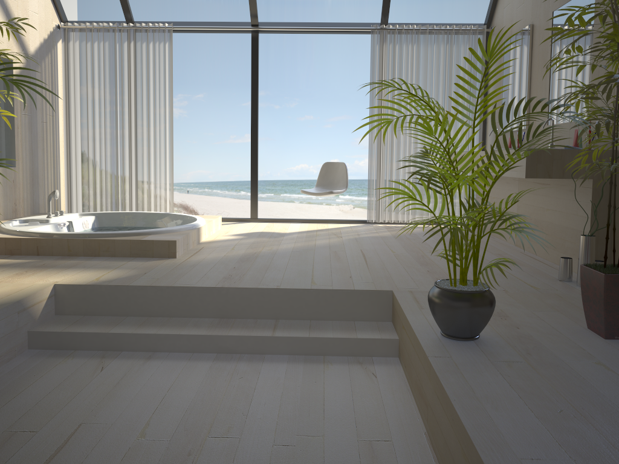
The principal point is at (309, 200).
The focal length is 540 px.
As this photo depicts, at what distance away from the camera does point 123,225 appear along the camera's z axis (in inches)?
206

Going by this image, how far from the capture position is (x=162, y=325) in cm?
275

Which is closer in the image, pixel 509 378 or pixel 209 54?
pixel 509 378

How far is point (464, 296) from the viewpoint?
200 cm

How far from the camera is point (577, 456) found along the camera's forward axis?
127cm

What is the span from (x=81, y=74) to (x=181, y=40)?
33.1 feet

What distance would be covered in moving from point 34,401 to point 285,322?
47.8 inches

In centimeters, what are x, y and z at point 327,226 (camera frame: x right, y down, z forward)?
(19, 28, 560)

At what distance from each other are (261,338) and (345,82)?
45.6ft

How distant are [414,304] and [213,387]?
1011 millimetres

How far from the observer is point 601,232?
10.5ft

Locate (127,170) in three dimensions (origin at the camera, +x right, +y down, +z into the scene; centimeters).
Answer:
(-197, -32, 577)

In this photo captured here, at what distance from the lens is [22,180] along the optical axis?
503cm

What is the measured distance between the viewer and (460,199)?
80.7 inches

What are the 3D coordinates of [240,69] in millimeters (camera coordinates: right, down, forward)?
(-2015, -3823, 15714)

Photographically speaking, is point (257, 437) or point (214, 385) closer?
point (257, 437)

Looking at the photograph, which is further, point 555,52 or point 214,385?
point 555,52

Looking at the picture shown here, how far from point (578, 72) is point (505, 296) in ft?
3.82

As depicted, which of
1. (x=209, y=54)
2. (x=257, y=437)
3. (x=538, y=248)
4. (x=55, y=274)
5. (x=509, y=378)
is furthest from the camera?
(x=209, y=54)

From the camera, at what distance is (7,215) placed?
480 centimetres

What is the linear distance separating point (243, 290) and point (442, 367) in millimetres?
1342

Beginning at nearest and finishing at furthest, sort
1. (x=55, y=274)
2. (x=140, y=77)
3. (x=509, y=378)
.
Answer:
(x=509, y=378)
(x=55, y=274)
(x=140, y=77)

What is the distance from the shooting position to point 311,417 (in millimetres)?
1989
